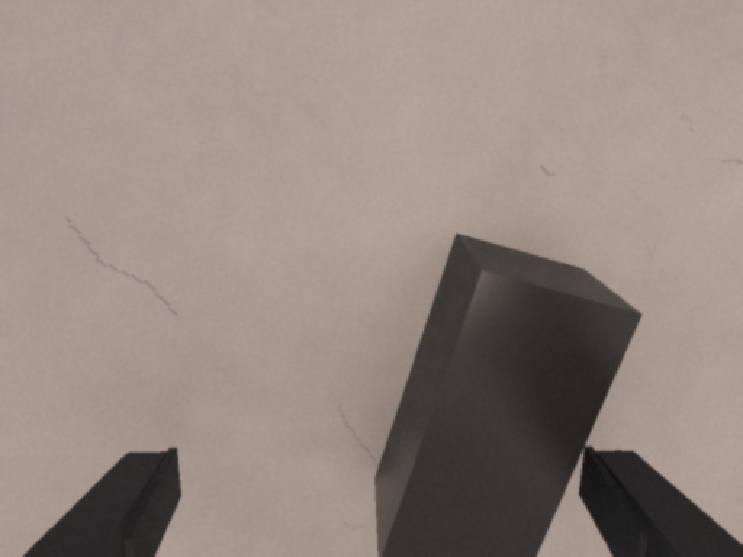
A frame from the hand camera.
Based on the wrist camera, what up or down move of the end effector aligns it with the block (cm)? A rough figure will do.
Up 2 cm

Measure the sideways offset of the surface at <16, 402> from the jaws. (Unit: cm) A rough figure will do.
Left 7 cm

What would it take, sideways and vertically, for the arm to point at the surface at <169, 438> (cm)? A rough figure will do.
Left 4 cm; up 0 cm

Where does the surface at <211, 155> sit laterally compared with the fingertips (cm)? A rough figure will do.
Left 3 cm

